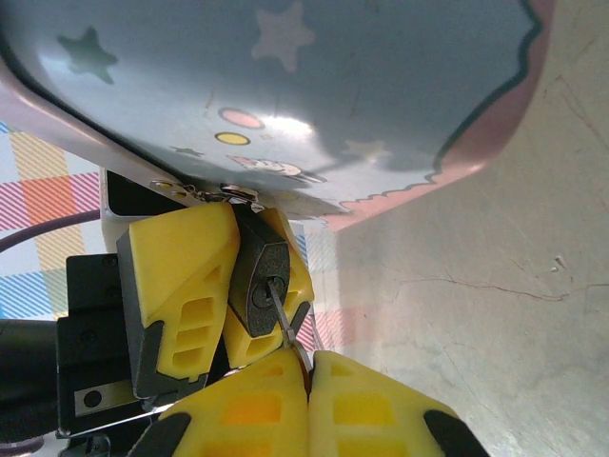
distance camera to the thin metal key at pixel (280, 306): 108 mm
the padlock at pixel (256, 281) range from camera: 105 mm
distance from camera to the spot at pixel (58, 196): 699 mm
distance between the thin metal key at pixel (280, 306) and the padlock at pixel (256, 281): 10 mm
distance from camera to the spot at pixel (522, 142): 110 mm
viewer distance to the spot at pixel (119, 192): 170 mm
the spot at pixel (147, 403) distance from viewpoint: 138 mm
